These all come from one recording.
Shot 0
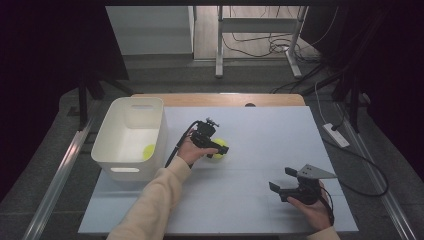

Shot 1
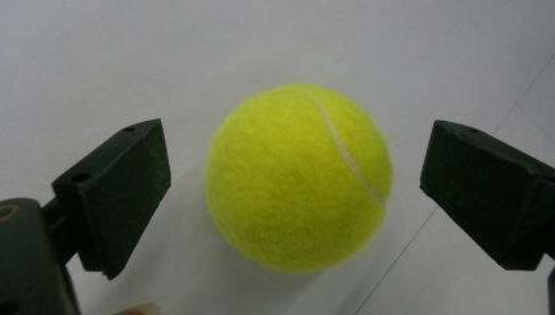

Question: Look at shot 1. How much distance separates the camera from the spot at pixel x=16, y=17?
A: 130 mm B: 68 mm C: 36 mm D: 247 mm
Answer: A

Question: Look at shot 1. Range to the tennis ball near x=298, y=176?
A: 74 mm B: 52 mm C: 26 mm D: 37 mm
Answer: A

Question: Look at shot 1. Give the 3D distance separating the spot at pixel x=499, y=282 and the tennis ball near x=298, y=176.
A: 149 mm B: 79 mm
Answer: A

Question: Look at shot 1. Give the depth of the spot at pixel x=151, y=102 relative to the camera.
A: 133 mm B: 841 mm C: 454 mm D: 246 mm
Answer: A

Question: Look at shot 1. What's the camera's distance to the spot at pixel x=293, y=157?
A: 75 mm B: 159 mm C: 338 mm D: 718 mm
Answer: A

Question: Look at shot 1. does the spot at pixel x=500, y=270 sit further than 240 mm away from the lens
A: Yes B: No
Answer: B

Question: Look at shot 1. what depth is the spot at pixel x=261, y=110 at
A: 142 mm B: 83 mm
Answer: B

